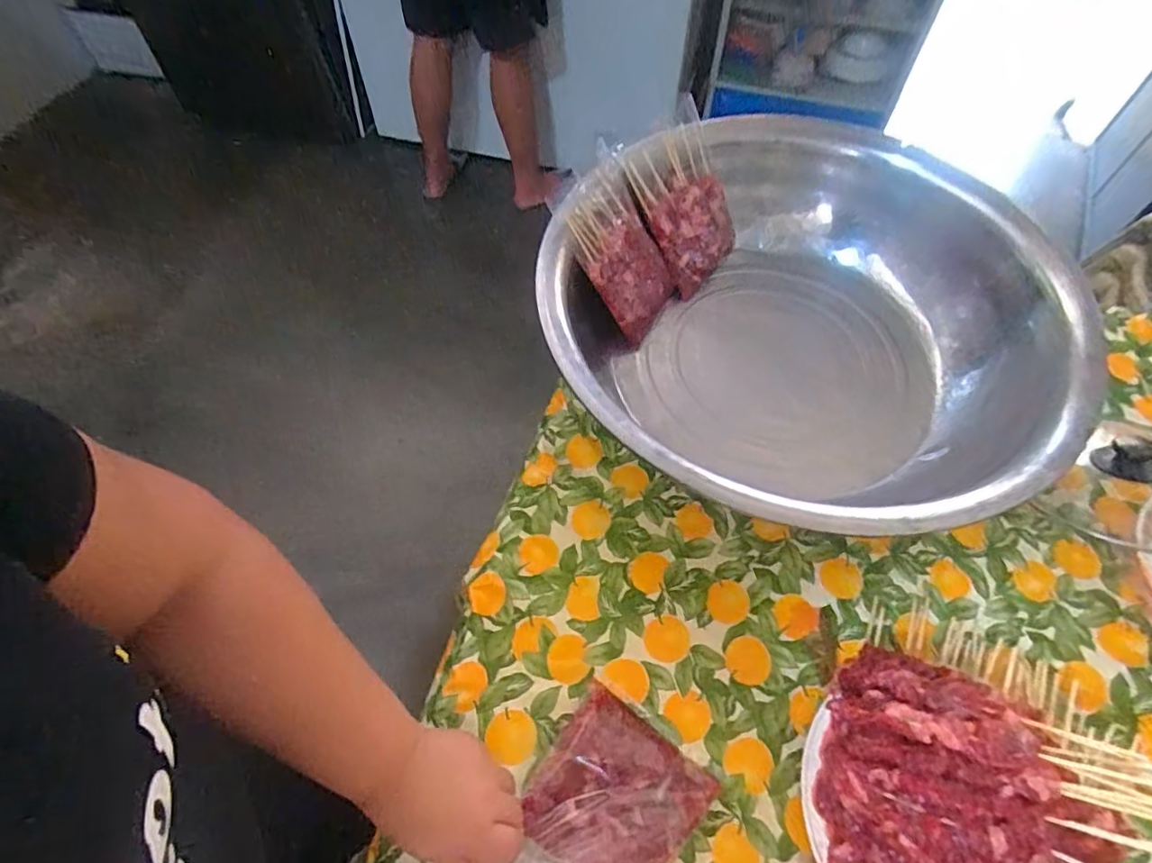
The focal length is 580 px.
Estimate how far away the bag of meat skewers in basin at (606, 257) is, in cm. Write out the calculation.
Edge pixels: (601, 144), (637, 345)
Physical span ≈ 26.5 cm
Apparent span = √((637 - 601)² + (345 - 144)²) = 204 px
Distance = focal length · physical span / apparent span = 580 · 26.5 / 204 = 75.3 cm
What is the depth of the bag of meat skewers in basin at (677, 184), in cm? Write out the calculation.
Edge pixels: (690, 94), (683, 300)
Physical span ≈ 28.3 cm
Apparent span = √((690 - 683)² + (300 - 94)²) = 206 px
Distance = focal length · physical span / apparent span = 580 · 28.3 / 206 = 79.7 cm
